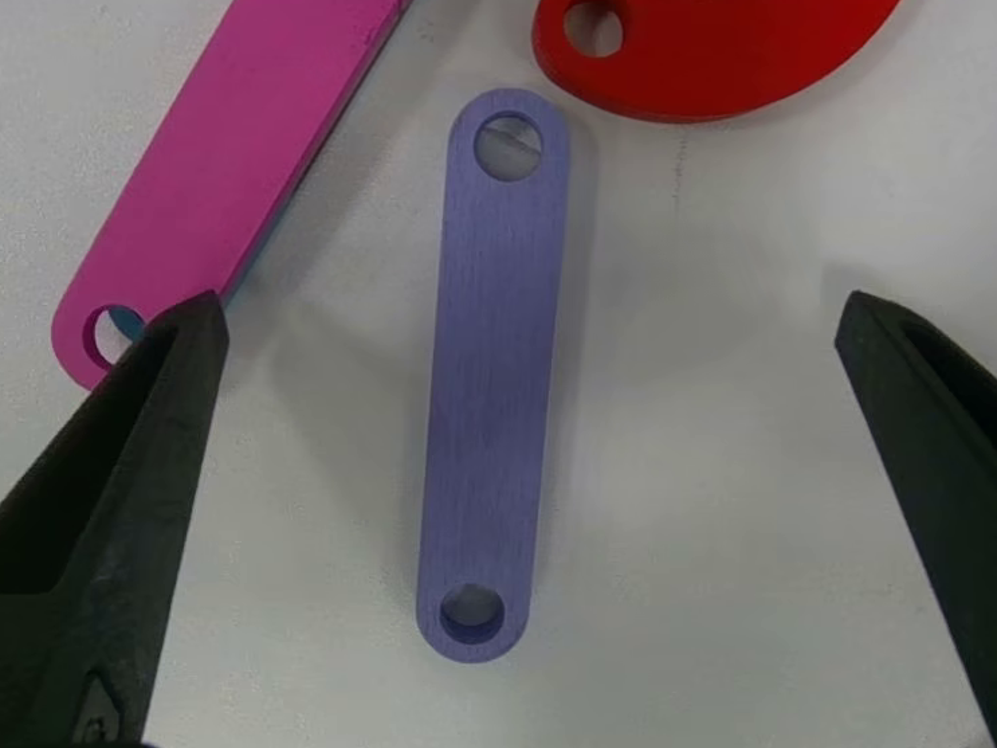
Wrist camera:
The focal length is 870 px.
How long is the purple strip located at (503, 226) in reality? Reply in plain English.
9 centimeters, roughly.
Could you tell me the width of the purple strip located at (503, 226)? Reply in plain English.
2 centimeters
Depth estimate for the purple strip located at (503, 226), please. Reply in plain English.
Maybe 13 centimeters.
